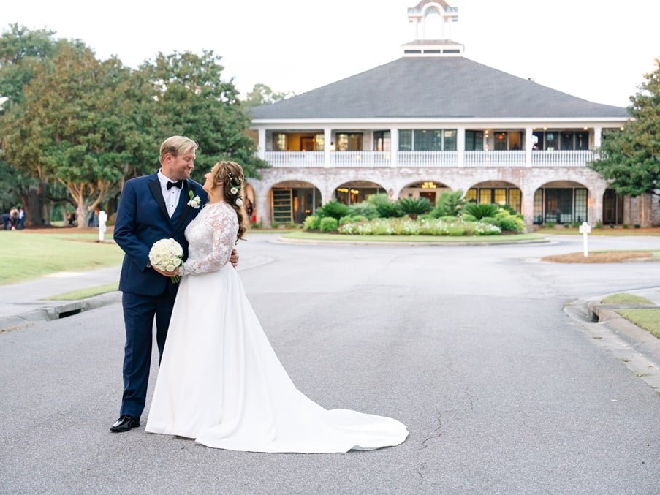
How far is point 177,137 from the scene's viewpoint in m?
6.23

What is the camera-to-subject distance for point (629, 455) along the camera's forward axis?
547 cm

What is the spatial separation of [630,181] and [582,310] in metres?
35.8

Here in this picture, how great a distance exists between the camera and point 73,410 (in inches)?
263

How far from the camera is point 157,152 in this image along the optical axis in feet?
162

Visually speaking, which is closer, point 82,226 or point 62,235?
point 62,235

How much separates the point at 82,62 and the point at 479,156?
2452cm

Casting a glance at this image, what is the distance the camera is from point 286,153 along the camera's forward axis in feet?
174

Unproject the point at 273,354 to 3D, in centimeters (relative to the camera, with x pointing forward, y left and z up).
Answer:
(608, 41, -77)

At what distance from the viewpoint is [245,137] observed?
2020 inches

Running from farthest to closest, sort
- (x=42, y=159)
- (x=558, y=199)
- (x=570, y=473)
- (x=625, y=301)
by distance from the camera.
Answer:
(x=558, y=199) → (x=42, y=159) → (x=625, y=301) → (x=570, y=473)

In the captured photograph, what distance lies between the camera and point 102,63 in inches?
2013

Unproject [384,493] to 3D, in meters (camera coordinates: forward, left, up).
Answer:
(4.68, -0.30, -1.36)

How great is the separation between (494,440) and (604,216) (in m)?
52.3

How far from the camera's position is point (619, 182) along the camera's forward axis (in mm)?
47999

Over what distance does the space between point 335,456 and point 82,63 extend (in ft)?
159

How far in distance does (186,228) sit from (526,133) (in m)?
47.6

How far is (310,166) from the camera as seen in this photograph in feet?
173

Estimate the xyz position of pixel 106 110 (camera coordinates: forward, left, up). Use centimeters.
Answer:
(4822, 1282, 783)

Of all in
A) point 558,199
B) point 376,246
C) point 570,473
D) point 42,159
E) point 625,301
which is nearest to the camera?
point 570,473

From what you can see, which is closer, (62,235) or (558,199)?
(62,235)

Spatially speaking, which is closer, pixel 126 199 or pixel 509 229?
pixel 126 199

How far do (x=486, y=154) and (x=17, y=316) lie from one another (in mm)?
42458
